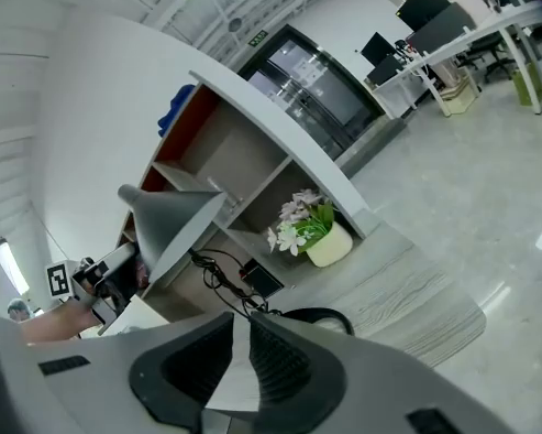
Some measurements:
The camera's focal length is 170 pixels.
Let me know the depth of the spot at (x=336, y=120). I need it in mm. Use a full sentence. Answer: The range from the camera to the spot at (x=336, y=120) is 2791 mm.
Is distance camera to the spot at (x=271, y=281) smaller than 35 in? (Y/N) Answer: Y
